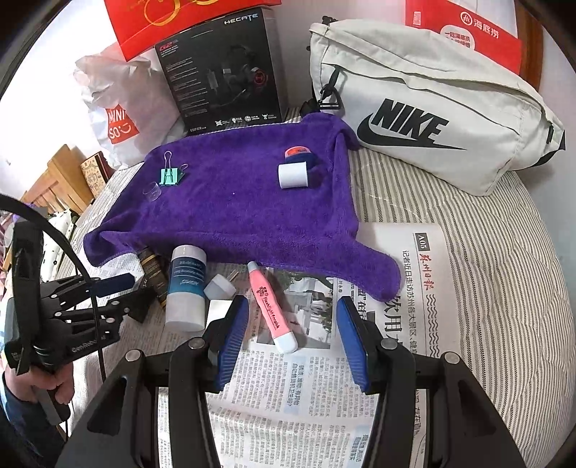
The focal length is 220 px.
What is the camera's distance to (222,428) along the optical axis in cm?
11.9

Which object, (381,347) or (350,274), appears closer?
(381,347)

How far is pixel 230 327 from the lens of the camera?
0.086 m

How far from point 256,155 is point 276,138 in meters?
0.039

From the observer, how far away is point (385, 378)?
0.060 metres

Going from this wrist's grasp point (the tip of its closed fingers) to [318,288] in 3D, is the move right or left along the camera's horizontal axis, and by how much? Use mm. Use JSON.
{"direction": "right", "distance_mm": 20}

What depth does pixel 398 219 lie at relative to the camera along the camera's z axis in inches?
8.42

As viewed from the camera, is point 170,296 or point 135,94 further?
point 135,94

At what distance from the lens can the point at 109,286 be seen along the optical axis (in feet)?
0.572

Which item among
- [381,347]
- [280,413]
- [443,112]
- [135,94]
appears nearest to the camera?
[381,347]

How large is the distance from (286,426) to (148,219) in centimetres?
29.6

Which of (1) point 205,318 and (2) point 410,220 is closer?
(1) point 205,318

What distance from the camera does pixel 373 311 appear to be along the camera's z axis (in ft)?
0.544

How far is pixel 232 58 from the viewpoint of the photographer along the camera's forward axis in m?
0.257

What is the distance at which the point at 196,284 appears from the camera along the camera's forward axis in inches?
6.76

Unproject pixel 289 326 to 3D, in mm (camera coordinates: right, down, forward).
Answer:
(-3, 63, 162)

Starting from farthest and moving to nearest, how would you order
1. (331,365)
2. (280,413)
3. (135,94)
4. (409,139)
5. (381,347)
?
1. (135,94)
2. (409,139)
3. (331,365)
4. (280,413)
5. (381,347)

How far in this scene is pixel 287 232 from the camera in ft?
0.709

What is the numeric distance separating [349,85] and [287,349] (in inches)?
11.55

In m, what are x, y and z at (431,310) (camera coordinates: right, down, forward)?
(0.116, 0.055, 0.154)

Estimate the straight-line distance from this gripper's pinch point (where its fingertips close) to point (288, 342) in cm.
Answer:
4.3

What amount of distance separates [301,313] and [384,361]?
0.365ft

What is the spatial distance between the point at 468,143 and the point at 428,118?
0.056 m

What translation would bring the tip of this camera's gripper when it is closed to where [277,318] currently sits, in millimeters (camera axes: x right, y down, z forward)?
(-13, 20, 35)

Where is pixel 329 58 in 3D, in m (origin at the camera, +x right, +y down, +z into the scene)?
(0.048, -0.242, 0.209)

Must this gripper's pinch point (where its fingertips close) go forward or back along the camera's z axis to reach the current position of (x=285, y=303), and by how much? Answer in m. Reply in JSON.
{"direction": "forward", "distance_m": 0.053}

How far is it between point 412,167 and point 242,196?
0.230 m
